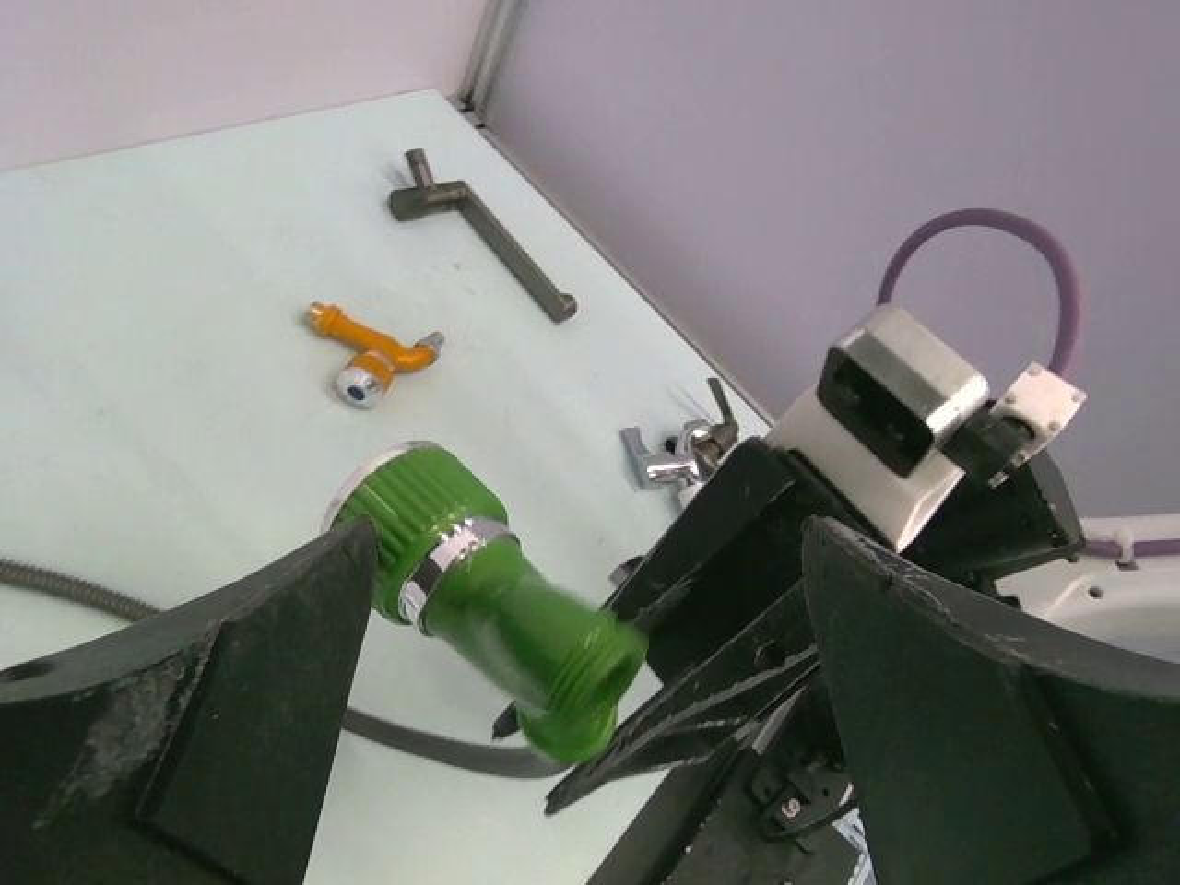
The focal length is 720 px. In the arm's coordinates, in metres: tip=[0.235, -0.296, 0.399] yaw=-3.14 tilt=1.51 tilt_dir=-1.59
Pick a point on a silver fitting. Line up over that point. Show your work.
Silver fitting: at (415, 585)
Spot straight below the gripper: (338, 819)
Gap right in the image ≈ -0.029 m (measured in the arm's xy plane; from this camera angle, the point appears right of the landing spot)
Gap up in the image ≈ -0.003 m
Image right, in the arm's axes = (cos(yaw), sin(yaw)) = (cos(-3.14), sin(-3.14)) = (-1.000, -0.002)
Image up, in the arm's axes = (-sin(yaw), cos(yaw)) = (0.002, -1.000)
Move = gap right × image right + gap up × image up = -0.029 × (-1.000, -0.002) + (-0.003) × (0.002, -1.000) = (0.029, 0.003) m
New position = tip + move = (0.235, -0.296) + (0.029, 0.003) = (0.264, -0.293) m
Length of the move = √(0.029² + 0.003²) = 0.029 m
Lined up before moving (within 0.02 m)? 0.029 ≥ 0.02, so no
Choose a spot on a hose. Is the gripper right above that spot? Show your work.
Hose: at (519, 764)
Spot straight below the gripper: (338, 819)
Gap right in the image ≈ 0.113 m
Gap up in the image ≈ 0.041 m
Image right, in the arm's axes = (cos(yaw), sin(yaw)) = (cos(-3.14), sin(-3.14)) = (-1.000, -0.002)
Image up, in the arm's axes = (-sin(yaw), cos(yaw)) = (0.002, -1.000)
Move = gap right × image right + gap up × image up = 0.113 × (-1.000, -0.002) + 0.041 × (0.002, -1.000) = (-0.113, -0.041) m
New position = tip + move = (0.235, -0.296) + (-0.113, -0.041) = (0.122, -0.337) m
Length of the move = √((-0.113)² + (-0.041)²) = 0.120 m
Lined up (within 0.02 m)? 0.120 ≥ 0.02, so no
